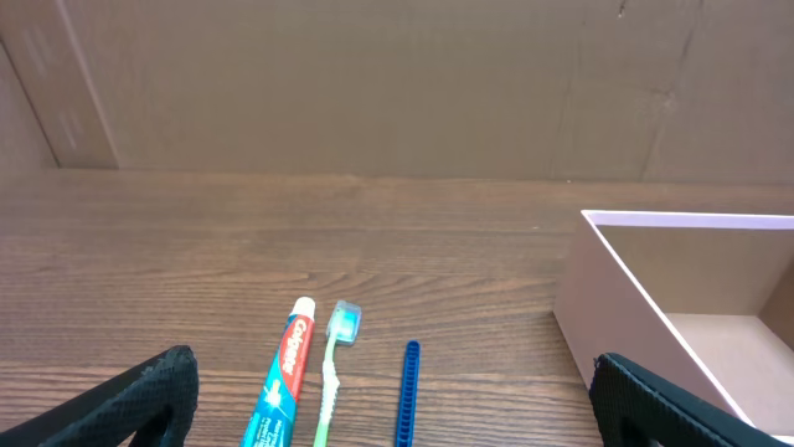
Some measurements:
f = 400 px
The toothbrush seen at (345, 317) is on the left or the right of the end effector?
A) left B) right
A
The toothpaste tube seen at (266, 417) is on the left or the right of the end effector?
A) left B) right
A
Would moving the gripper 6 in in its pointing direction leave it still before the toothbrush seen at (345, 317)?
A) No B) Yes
B
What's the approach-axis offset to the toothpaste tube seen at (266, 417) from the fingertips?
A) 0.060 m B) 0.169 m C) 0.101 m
C
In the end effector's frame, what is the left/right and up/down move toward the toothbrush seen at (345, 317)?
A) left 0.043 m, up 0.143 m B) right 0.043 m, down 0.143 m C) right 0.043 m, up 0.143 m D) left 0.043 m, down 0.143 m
D
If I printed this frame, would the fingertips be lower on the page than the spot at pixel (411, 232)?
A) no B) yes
B
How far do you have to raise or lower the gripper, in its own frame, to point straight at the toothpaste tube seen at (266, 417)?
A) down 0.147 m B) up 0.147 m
A
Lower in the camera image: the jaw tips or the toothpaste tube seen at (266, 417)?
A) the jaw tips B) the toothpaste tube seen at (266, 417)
B
